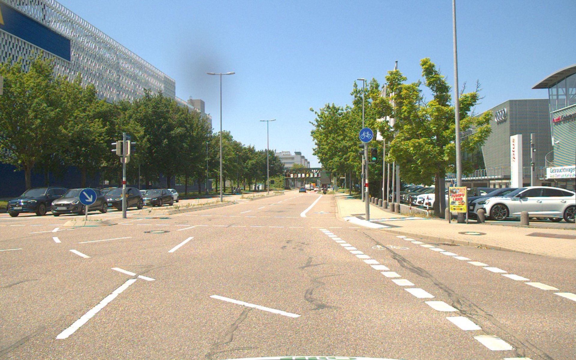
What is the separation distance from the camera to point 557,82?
48286 millimetres

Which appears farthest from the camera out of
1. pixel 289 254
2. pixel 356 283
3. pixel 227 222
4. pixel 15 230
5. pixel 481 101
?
pixel 481 101

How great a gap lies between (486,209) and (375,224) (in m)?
5.01

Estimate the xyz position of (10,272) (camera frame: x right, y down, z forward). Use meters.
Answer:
(-4.89, 1.57, 8.39)

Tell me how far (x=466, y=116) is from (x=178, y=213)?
14655 mm

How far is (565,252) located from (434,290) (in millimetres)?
5898

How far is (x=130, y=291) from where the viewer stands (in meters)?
6.75

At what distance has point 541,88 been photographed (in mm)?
51829

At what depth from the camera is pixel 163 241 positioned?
42.2ft

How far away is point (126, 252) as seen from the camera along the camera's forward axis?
1077 centimetres

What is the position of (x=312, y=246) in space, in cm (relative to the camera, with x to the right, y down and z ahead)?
(48, 163, 1195)

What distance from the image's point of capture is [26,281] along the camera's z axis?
7.56 meters

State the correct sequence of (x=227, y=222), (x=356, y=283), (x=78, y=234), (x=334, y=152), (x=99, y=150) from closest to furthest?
(x=356, y=283), (x=78, y=234), (x=227, y=222), (x=99, y=150), (x=334, y=152)

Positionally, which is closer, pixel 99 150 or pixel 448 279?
pixel 448 279

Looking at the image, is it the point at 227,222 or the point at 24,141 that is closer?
the point at 227,222

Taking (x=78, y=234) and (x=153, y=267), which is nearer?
(x=153, y=267)

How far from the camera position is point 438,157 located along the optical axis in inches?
774

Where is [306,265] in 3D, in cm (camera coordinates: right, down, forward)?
(26, 158, 905)

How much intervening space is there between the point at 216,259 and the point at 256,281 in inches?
96.3

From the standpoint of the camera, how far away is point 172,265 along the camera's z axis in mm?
8938

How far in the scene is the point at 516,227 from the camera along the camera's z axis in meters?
15.4

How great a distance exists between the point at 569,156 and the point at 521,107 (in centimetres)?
1683

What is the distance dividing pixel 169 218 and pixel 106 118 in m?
39.6
